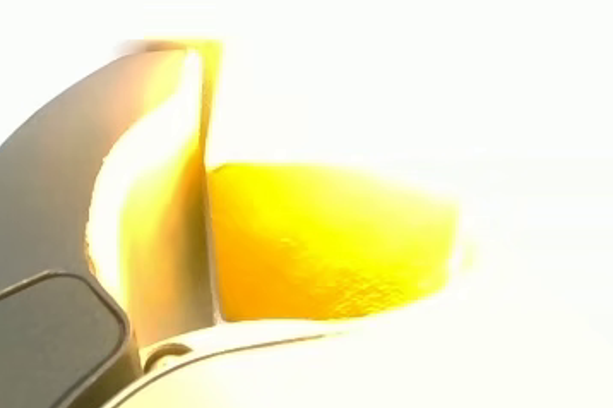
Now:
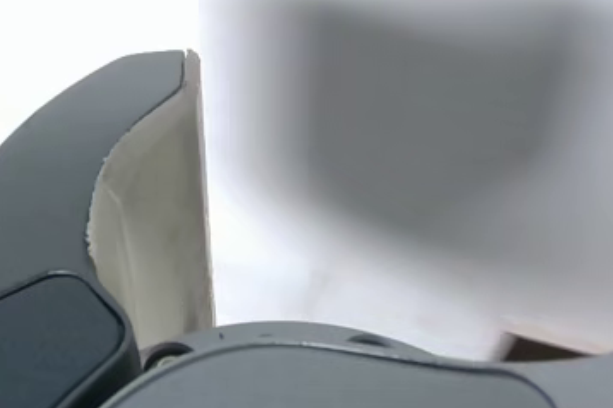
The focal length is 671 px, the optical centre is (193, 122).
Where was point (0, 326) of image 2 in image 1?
on the gripper
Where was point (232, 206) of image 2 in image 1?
out of view
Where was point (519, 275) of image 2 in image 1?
out of view
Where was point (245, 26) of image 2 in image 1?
out of view
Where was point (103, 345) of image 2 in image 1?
on the gripper
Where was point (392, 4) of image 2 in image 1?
out of view
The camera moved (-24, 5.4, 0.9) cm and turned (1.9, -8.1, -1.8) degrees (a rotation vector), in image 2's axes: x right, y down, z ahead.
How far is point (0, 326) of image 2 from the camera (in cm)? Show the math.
Same point in image 1: it moves with the camera, so can't triangulate
Depth ≈ 6.8 cm
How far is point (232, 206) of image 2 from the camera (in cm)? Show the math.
Same point in image 1: out of view, so can't triangulate
Depth ≈ 26.9 cm
